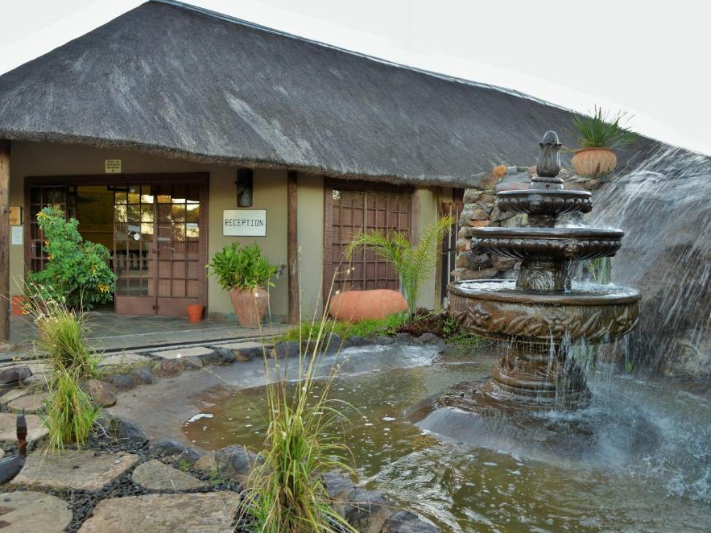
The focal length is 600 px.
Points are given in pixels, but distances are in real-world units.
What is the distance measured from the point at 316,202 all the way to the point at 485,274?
268cm

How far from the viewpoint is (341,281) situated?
853 centimetres

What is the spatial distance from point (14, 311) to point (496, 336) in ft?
24.0

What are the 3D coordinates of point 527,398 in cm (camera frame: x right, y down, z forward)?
(102, 78, 360)

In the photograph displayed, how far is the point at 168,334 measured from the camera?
21.9ft

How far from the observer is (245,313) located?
23.8ft

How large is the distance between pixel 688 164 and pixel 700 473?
4.26 metres

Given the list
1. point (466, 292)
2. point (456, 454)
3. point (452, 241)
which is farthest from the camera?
point (452, 241)

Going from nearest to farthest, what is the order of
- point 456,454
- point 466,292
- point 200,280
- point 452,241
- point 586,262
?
1. point 456,454
2. point 466,292
3. point 586,262
4. point 200,280
5. point 452,241

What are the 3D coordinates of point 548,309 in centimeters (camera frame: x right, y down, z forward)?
(107, 24, 335)

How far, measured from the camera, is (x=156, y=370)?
4.55 meters

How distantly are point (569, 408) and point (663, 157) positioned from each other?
415 centimetres

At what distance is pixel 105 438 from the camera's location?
9.78ft

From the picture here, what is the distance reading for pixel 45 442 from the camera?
2881 mm

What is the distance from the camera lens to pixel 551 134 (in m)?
3.76

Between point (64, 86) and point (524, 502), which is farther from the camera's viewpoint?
point (64, 86)

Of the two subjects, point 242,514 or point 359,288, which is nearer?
point 242,514

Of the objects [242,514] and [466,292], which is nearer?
[242,514]

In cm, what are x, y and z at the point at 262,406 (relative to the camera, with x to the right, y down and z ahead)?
(-63, 94, 402)

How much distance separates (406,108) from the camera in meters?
10.3

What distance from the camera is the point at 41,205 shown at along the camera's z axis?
886 centimetres

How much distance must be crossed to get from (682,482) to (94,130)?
5813 millimetres

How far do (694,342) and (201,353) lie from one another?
4.04 metres
